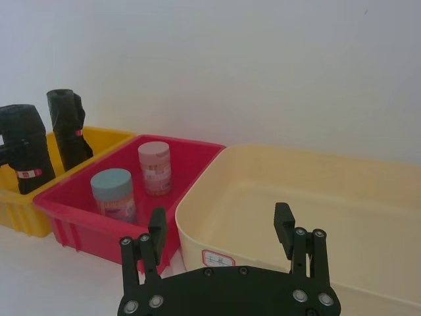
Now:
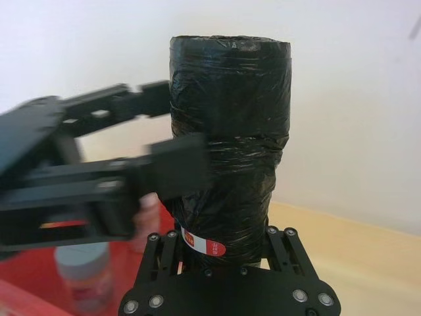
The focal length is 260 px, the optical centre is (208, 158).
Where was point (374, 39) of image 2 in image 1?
out of view
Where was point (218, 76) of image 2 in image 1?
moved
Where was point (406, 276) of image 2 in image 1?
[379, 196]
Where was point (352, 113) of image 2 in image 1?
[329, 63]
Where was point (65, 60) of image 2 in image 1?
[74, 39]
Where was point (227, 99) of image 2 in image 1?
moved
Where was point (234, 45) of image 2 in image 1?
moved
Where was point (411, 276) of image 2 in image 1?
[382, 196]
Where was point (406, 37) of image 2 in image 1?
out of view
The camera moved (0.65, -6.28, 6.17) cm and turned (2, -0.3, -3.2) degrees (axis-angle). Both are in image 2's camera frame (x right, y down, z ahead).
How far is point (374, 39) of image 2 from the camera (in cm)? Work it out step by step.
Match in image 1: out of view, so can't triangulate
Depth by eye ~ 30.2 cm
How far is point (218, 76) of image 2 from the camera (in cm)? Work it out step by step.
Match in image 1: it moved, so can't triangulate
Depth by eye ~ 8.7 cm
